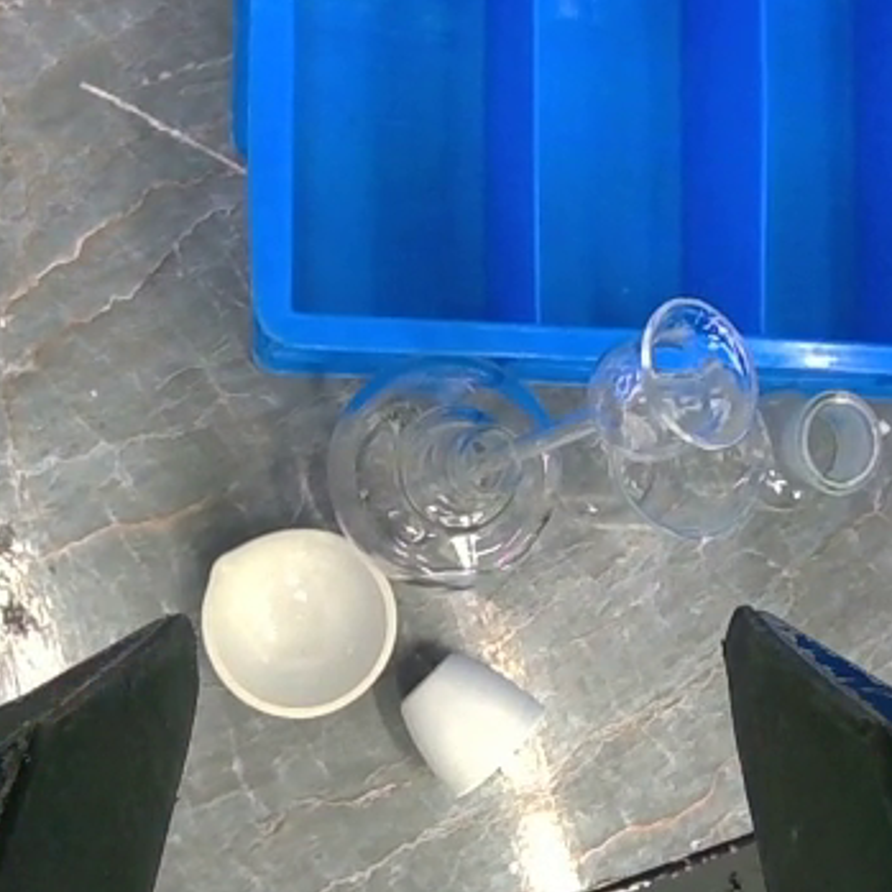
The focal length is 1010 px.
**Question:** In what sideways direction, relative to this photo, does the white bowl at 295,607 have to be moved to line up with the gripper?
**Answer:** right

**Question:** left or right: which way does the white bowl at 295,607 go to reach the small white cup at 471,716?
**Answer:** right

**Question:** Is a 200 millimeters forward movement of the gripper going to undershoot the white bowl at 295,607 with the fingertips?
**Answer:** no

